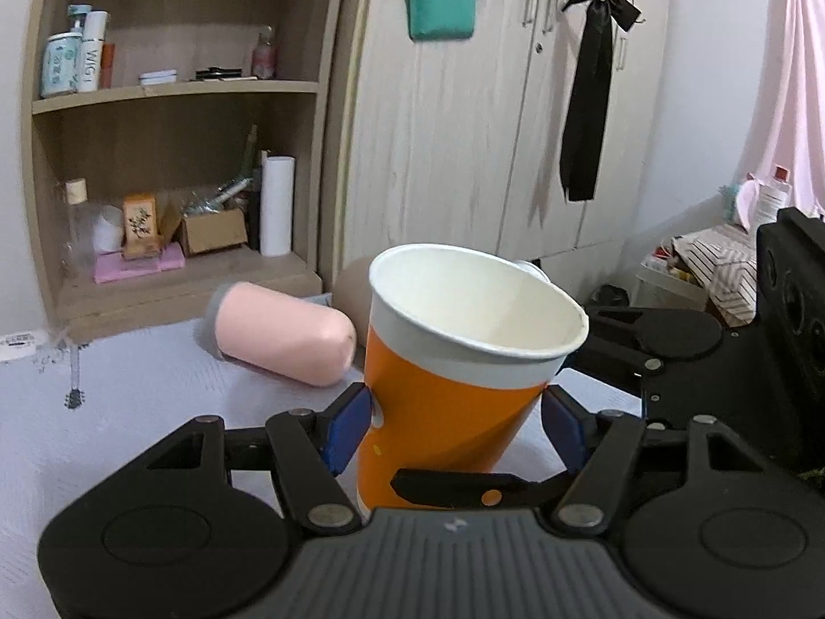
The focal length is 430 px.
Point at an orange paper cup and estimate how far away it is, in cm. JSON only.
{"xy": [445, 372], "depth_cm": 12.4}
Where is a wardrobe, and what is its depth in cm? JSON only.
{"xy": [458, 127], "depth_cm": 72.4}
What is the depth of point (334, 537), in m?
0.052
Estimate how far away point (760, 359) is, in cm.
14.1
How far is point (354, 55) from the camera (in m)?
0.553
